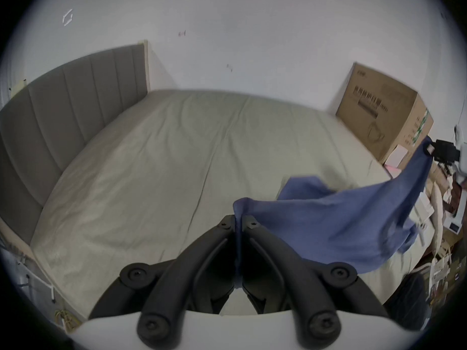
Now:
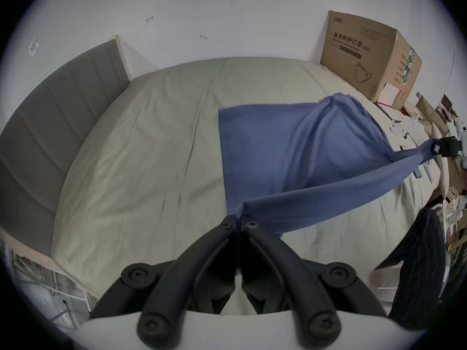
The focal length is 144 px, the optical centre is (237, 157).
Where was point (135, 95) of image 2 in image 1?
[149, 112]
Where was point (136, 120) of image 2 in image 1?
[145, 143]
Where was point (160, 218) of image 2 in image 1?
hidden
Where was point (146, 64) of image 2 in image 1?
[167, 79]
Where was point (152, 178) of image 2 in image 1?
[152, 220]
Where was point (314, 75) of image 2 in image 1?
[330, 128]
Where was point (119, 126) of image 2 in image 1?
[126, 143]
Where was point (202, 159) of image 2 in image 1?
[208, 214]
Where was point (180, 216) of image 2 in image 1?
hidden
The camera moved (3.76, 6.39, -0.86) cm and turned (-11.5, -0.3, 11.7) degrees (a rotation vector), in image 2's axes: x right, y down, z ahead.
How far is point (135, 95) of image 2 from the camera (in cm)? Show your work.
In image 1: (149, 112)
Lens distortion: too large to triangulate
Depth ≈ 52.2 cm
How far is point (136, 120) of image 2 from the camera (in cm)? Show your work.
In image 1: (145, 143)
Lens distortion: too large to triangulate
Depth ≈ 39.6 cm
